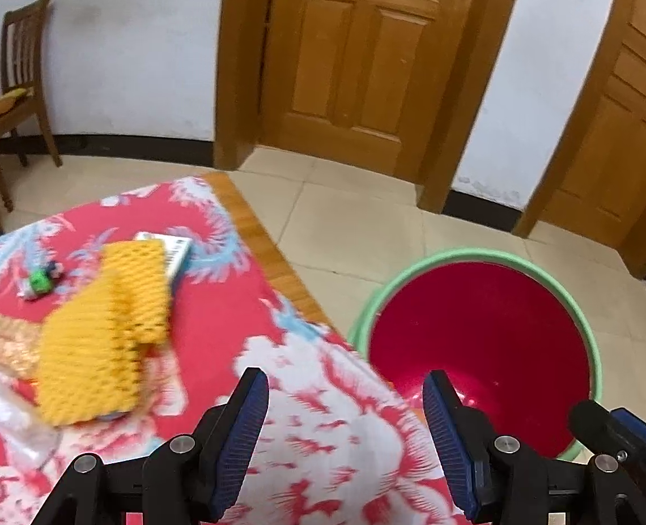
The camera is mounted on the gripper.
Taking depth into account, what's the distance between the flat box at x=175, y=252 and the red floral tablecloth at x=334, y=493? Use m.
Approximately 0.20m
Which one is closer up, the flat box at x=175, y=252 or the red floral tablecloth at x=334, y=493?
The red floral tablecloth
Can you measure the surface at x=591, y=259 to the surface at x=387, y=198? Use m.
Approximately 1.11m
Tell me the depth offset from the surface at x=547, y=334 to the surface at x=591, y=259. Use m.
Approximately 1.07m
Which is farther away in this picture, the surface at x=382, y=157 or the surface at x=532, y=68?
The surface at x=382, y=157
In this image, is the surface at x=337, y=158 over 1m away from the camera? Reply YES or NO.
YES
